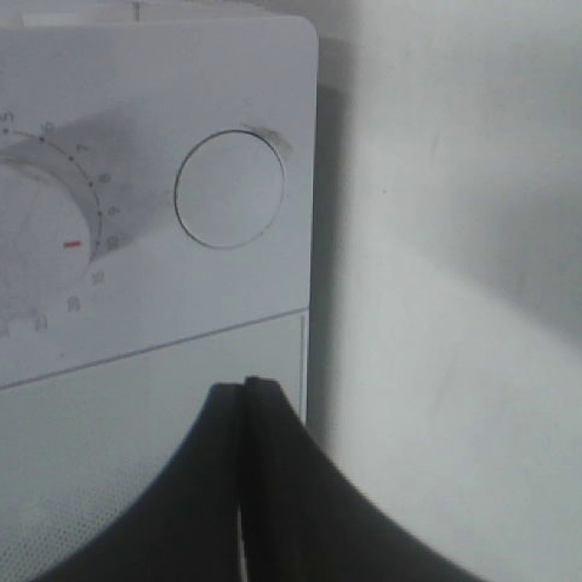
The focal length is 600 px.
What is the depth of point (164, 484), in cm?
8.0
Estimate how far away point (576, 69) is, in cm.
11.7
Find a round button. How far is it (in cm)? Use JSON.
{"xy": [230, 189], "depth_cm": 17.5}
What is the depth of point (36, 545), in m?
0.20
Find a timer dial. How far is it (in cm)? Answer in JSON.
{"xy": [5, 237], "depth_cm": 13.9}
